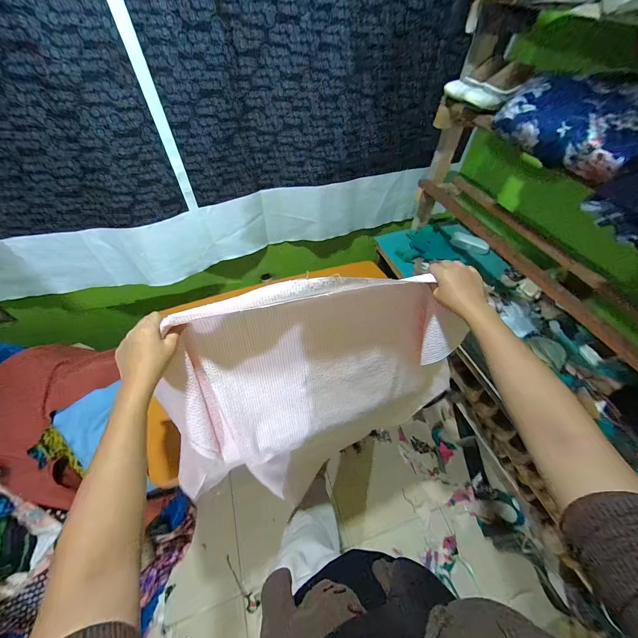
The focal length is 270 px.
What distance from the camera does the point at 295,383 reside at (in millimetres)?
546

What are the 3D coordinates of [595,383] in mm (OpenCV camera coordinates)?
(827, 191, 802)

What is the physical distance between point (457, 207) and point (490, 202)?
169mm

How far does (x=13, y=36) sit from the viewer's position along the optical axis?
48.5 centimetres

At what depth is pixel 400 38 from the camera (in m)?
0.731

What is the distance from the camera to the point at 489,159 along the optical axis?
1.031m

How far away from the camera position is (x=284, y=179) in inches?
36.28

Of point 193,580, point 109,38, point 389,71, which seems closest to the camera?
point 109,38

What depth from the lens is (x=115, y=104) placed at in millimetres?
602

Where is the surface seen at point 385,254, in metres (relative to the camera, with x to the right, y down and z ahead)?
(0.279, -0.271, 1.129)

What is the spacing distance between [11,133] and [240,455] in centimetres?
86.5

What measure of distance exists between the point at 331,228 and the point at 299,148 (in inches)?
12.91

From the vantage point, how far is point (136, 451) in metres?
0.318

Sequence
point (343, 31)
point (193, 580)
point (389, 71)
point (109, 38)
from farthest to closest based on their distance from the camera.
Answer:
point (193, 580), point (389, 71), point (343, 31), point (109, 38)

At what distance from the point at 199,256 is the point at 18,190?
0.451 meters

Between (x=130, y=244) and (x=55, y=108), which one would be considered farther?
(x=130, y=244)

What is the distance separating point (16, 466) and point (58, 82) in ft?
2.935

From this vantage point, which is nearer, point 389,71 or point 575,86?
point 575,86

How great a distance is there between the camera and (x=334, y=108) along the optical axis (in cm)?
79.1

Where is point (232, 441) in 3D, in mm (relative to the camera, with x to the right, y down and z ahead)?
(-172, 245, 535)

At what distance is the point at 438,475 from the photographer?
1145 mm

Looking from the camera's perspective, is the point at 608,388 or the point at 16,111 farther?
the point at 608,388

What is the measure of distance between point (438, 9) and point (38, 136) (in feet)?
3.379
